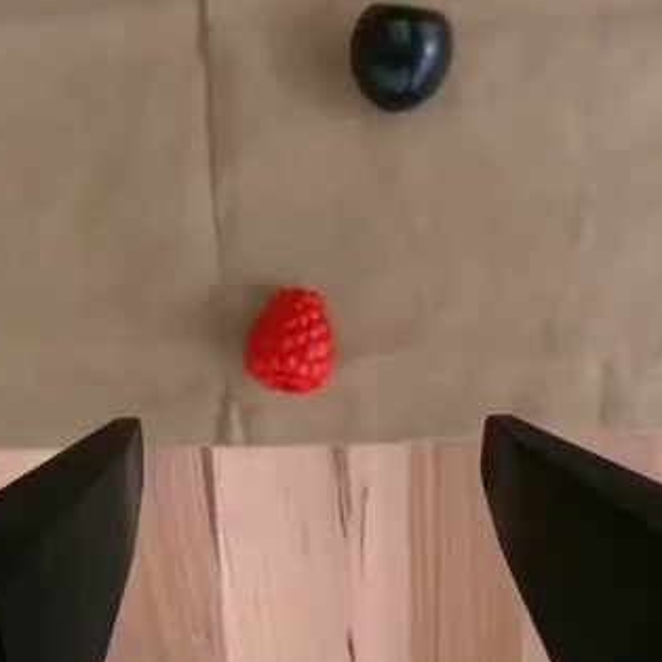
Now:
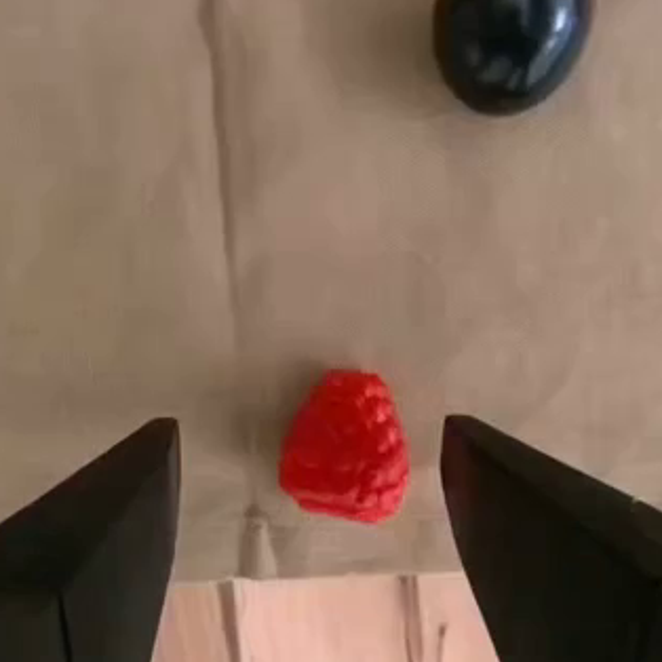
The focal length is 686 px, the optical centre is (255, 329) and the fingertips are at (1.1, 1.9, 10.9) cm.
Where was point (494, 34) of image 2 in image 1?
[389, 59]
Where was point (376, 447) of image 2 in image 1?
[313, 341]
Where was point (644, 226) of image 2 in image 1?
[502, 190]
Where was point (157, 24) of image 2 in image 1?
[165, 48]
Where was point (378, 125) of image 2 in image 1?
[315, 119]
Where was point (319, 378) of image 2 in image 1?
[274, 294]
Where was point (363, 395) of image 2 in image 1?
[304, 299]
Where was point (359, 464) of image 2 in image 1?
[301, 354]
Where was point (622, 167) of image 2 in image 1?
[486, 149]
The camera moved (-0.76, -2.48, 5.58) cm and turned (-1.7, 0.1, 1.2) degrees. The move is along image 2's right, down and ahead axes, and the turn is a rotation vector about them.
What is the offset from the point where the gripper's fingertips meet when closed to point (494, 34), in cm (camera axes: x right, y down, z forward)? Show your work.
Same point in image 1: (389, 59)
Lens distortion: small
Corrected for the turn = (389, 59) rotated by (1.7, -0.1, -1.2) degrees = (383, 33)
Parallax in x = 383 - 494 = -111 px
Pixels from centre = 383 - 255 = 128 px
Depth = (focal length * move right - pixels from centre * move ahead) / parallax = (686 * (-0.76) - 128 * 5.58) / (-111) = (-521.36 - 714.24) / (-111) = -1235.6 / (-111) = 11.1 cm
Right of the camera = (x - centre x) * depth / focal length = (494 - 255) * 11.1 / 686 = 3.9 cm
Down from the camera = (y - centre y) * depth / focal length = (34 - 329) * 11.1 / 686 = -4.8 cm
Offset = (right, down, depth) - fingertips = (3.9, -4.8, 11.1) - (1.1, 1.9, 10.9) = (2.8, -6.7, 0.2) cm
Between the fingers? no
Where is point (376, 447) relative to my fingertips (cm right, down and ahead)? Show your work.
Same point in image 1: (313, 341)
Lens distortion: small
Corrected for the turn = (313, 341) rotated by (1.7, -0.1, -1.2) degrees = (312, 319)
Parallax in y = 319 - 447 = -128 px
Pixels from centre = 319 - 329 = -10 px
Depth = (focal length * move down - pixels from centre * move ahead) / parallax = (686 * (-2.48) - (-10) * 5.58) / (-128) = (-1701.28 - (-55.8)) / (-128) = -1645.48 / (-128) = 12.9 cm
Right of the camera = (x - centre x) * depth / focal length = (376 - 255) * 12.9 / 686 = 2.3 cm
Down from the camera = (y - centre y) * depth / focal length = (447 - 329) * 12.9 / 686 = 2.2 cm
Offset = (right, down, depth) - fingertips = (2.3, 2.2, 12.9) - (1.1, 1.9, 10.9) = (1.2, 0.3, 2.0) cm
Between the fingers? no
